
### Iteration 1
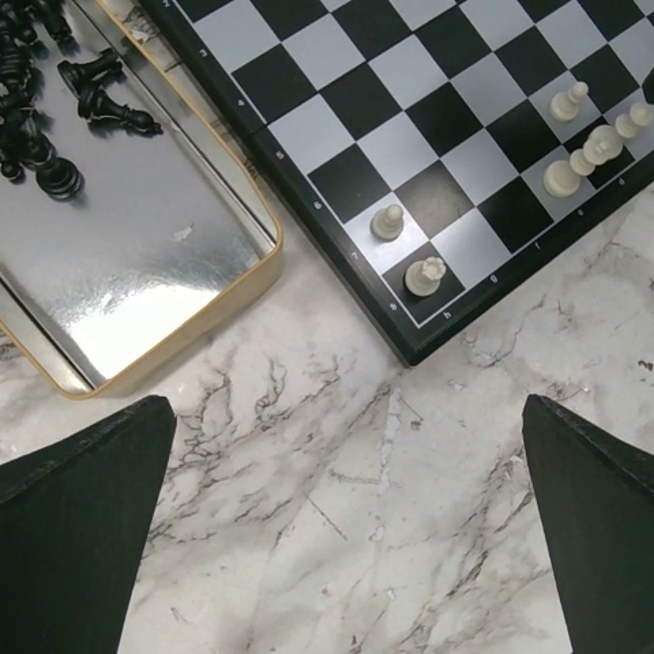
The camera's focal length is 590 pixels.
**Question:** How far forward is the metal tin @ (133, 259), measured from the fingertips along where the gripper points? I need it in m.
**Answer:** approx. 0.14 m

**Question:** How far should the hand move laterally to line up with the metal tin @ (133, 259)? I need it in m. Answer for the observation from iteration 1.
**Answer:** left: 0.11 m


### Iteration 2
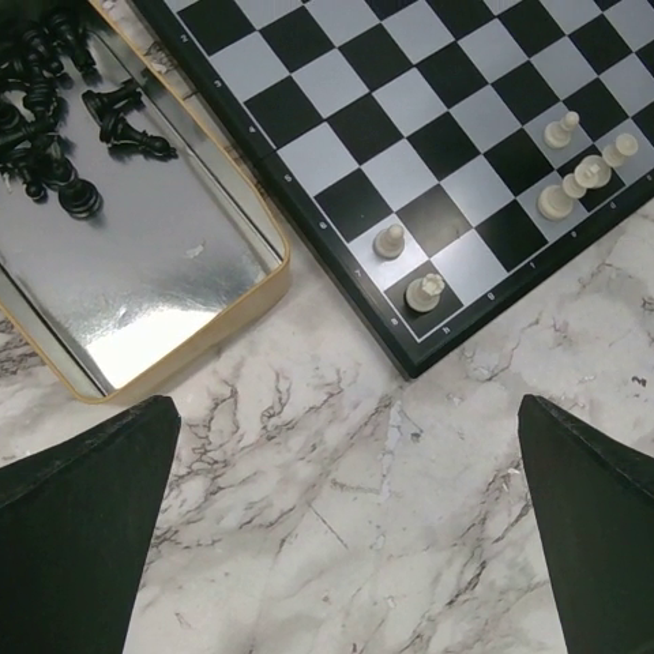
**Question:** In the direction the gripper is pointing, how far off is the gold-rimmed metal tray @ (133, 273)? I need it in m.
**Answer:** approx. 0.14 m


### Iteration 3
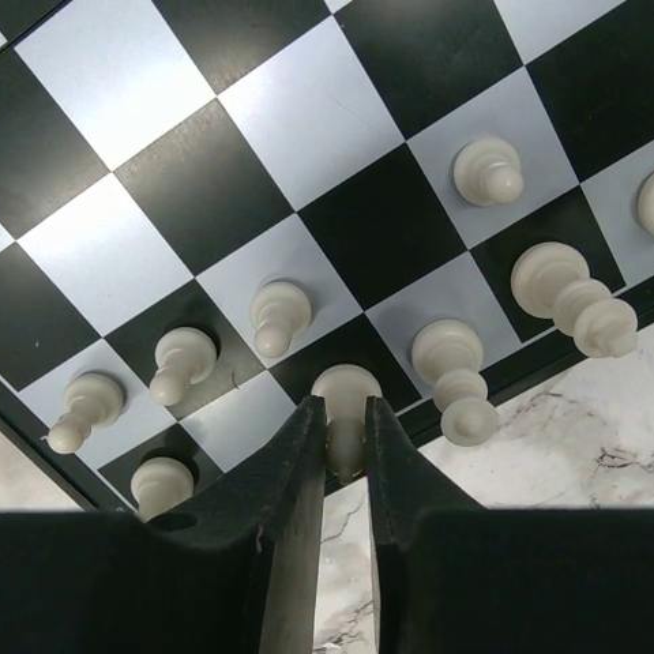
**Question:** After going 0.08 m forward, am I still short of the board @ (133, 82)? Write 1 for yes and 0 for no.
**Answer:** 0


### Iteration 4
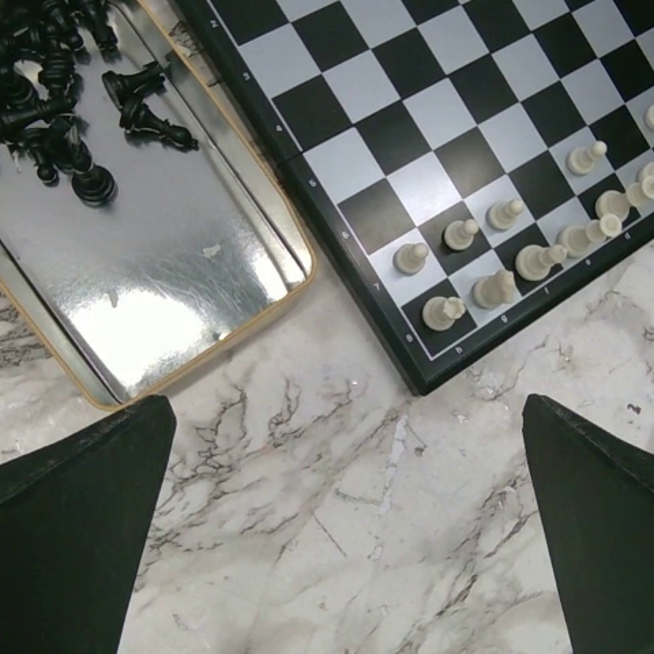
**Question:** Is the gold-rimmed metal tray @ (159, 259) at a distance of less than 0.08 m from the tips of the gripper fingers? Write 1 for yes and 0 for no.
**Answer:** 0


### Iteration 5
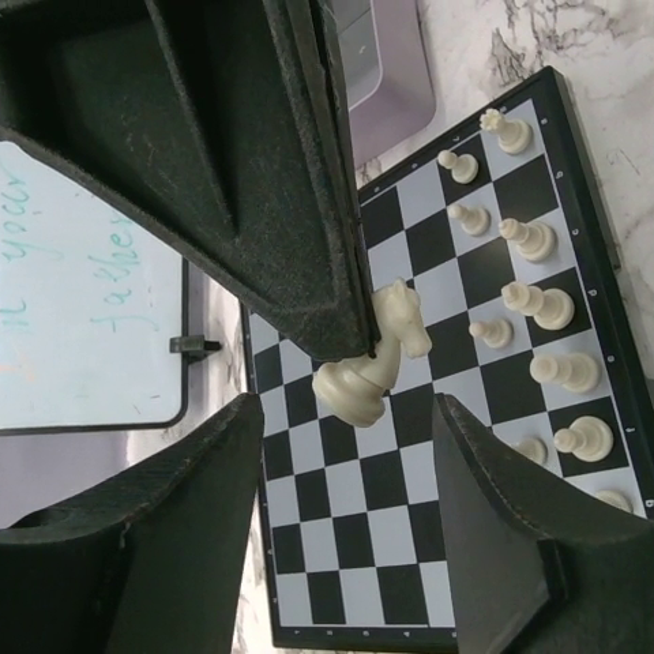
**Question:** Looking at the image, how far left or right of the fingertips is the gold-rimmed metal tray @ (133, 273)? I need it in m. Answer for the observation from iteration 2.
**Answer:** left: 0.12 m

